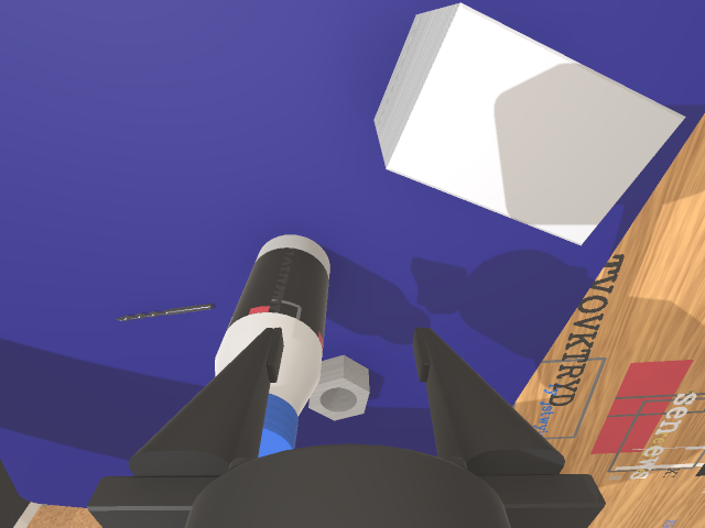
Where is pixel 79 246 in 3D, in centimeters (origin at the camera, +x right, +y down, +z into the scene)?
(-15.5, -1.0, 21.3)

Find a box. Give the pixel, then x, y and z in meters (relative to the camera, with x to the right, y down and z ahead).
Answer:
(514,123), at (0.046, -0.040, 0.105)

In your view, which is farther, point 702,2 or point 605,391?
point 605,391

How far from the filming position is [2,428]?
0.30 m

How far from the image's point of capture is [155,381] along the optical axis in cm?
27.2

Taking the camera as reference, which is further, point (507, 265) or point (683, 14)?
point (507, 265)

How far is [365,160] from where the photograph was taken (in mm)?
187

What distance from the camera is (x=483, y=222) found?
0.20m

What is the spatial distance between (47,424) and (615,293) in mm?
424

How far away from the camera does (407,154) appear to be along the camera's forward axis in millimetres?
110

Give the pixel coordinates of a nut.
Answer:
(340, 398)

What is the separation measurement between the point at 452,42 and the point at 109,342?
0.27 metres

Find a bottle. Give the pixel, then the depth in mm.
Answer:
(293,307), 157 mm

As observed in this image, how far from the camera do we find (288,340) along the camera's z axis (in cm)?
14.2

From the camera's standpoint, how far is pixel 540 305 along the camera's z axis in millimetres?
236

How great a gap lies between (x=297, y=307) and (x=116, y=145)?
0.401ft

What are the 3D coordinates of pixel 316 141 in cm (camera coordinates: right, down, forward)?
(-1.7, -6.0, 18.2)

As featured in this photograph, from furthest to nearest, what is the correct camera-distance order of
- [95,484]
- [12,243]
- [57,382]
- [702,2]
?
[95,484] → [57,382] → [12,243] → [702,2]

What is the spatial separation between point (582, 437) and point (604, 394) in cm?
5.3

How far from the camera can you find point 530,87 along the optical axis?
10.0cm
